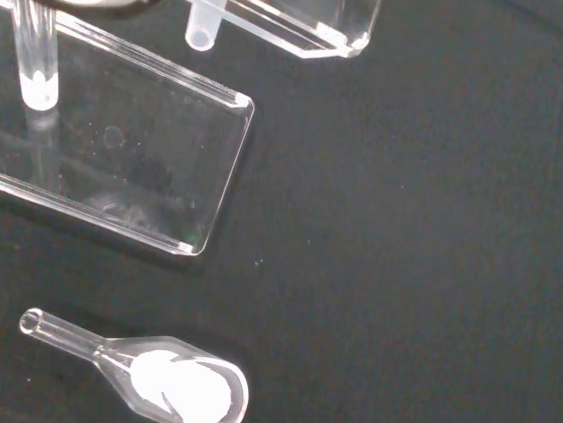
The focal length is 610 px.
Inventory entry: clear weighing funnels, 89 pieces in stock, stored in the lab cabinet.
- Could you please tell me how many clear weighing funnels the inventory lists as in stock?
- 89 pieces
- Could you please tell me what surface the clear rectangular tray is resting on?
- The clear rectangular tray is resting on a dark, nearly black surface.
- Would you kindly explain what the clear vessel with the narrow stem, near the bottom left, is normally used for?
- It looks like a weighing funnel, which is normally used to weigh out a material and pour it neatly into another container.
- How far is the scoop at 177,383 from where the picture was taken?
- 28.2 cm
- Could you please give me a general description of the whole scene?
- Several clear containers sit on the left and upper parts of a dark surface, including a rectangular tray and a funnel-shaped vessel holding something white. A clear tube with a bright white tip is visible over the tray at the upper left. Most of the right side of the surface is empty.
